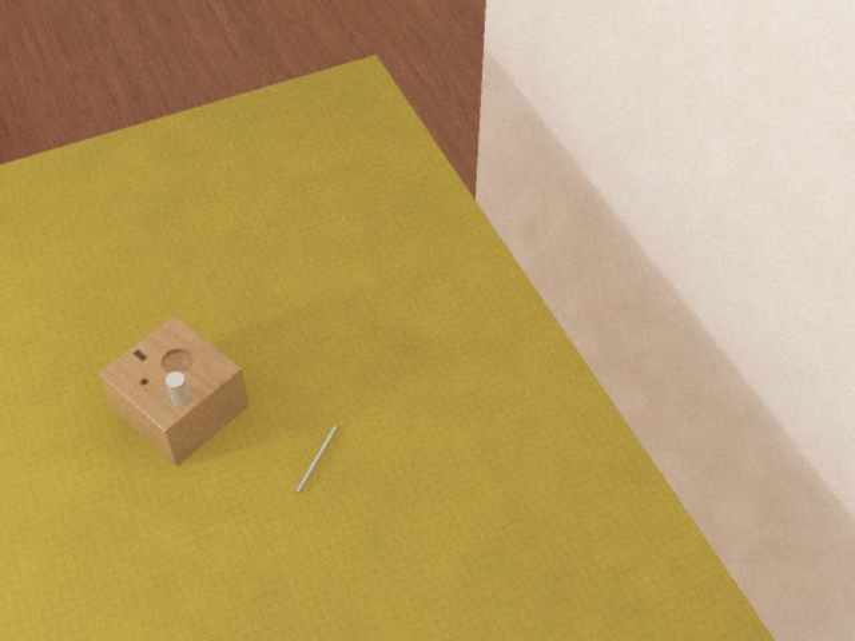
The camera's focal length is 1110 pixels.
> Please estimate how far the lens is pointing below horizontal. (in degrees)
52°
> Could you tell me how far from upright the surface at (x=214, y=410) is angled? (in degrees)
0°
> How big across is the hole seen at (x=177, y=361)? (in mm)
28 millimeters
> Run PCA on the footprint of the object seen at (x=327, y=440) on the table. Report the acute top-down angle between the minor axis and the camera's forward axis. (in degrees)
66°
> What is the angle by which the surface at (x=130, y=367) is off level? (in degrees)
0°
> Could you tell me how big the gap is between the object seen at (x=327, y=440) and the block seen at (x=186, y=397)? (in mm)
80 millimeters
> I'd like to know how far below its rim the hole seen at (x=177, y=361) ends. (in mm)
7 millimeters
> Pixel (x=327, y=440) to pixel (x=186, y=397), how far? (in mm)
131 millimeters
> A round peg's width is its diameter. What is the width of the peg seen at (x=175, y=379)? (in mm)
15 millimeters
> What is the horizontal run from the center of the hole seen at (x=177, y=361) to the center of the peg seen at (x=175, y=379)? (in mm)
41 millimeters
